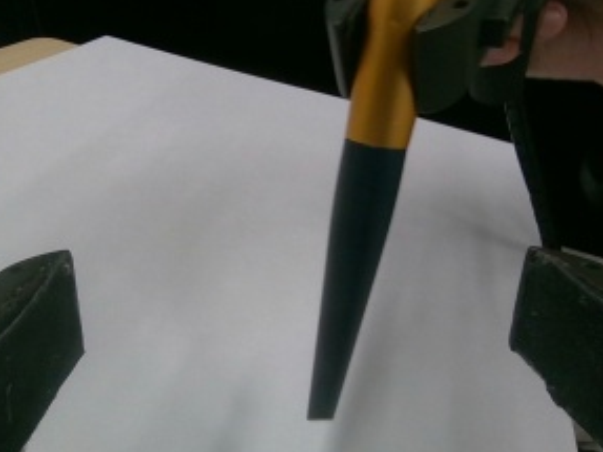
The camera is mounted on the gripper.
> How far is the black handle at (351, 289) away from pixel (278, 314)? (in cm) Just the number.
12.3
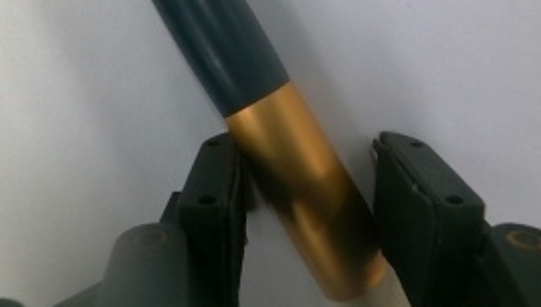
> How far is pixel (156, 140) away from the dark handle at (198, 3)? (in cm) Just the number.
4.3
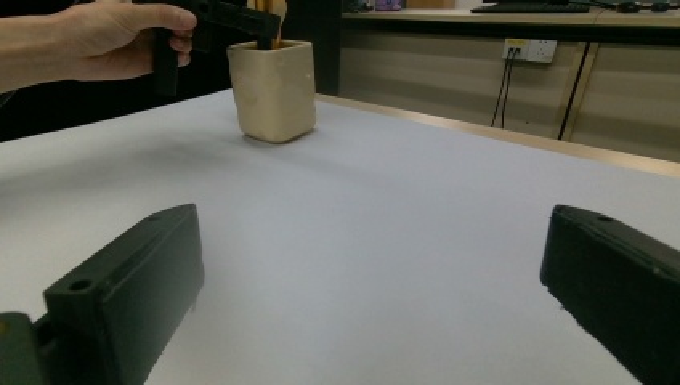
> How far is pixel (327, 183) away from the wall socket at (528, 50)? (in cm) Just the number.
125.0
